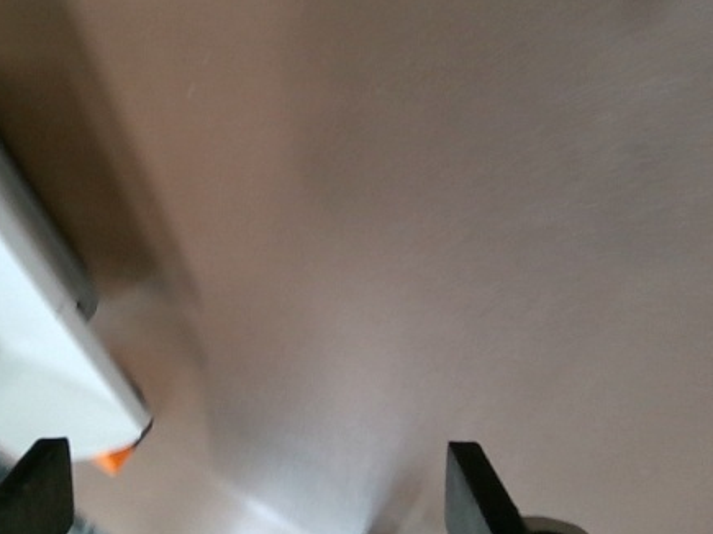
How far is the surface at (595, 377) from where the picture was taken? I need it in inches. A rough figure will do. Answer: 12
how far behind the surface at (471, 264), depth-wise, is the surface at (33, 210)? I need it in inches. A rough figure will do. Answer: 7
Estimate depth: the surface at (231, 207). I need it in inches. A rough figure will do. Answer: 14
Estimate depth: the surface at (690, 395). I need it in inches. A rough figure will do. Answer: 12
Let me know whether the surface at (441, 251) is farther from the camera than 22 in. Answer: no
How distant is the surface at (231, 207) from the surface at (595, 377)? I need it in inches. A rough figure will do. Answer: 8
